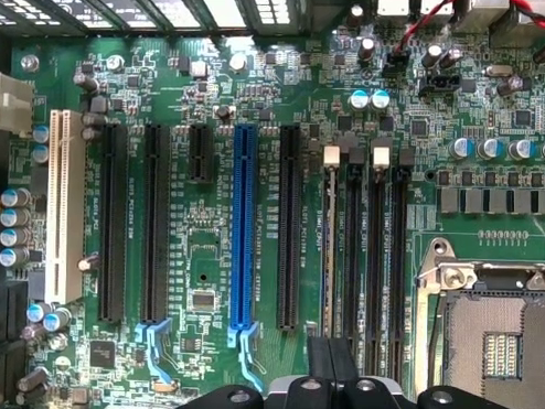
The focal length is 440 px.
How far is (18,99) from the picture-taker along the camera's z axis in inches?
7.76

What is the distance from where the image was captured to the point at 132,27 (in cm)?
19.9

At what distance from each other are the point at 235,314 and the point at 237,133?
8.0 cm

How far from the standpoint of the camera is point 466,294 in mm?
190

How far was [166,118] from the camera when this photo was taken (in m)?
0.205

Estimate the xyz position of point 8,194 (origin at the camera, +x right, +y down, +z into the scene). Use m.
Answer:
(-0.121, -0.005, 0.204)

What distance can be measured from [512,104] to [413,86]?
0.045 meters

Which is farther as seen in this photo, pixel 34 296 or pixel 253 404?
pixel 34 296

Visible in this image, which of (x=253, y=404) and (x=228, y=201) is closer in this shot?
(x=253, y=404)

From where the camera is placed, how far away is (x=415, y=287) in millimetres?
193

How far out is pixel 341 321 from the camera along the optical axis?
19.6cm

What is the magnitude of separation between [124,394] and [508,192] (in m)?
0.198

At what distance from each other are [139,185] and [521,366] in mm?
191

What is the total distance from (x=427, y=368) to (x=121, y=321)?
0.142 metres

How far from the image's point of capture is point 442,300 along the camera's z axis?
0.191 meters

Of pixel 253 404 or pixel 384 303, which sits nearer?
pixel 253 404

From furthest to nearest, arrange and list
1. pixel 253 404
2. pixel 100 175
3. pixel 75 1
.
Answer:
pixel 100 175 > pixel 75 1 > pixel 253 404

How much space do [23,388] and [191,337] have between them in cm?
7.7

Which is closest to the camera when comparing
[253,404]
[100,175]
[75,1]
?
[253,404]

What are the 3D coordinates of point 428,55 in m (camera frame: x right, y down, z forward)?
(0.067, -0.064, 0.182)

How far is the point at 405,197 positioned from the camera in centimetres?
19.2

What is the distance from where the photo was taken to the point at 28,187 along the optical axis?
21.1 cm

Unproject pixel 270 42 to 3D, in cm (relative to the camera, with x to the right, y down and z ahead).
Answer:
(-0.1, -7.5, 19.9)
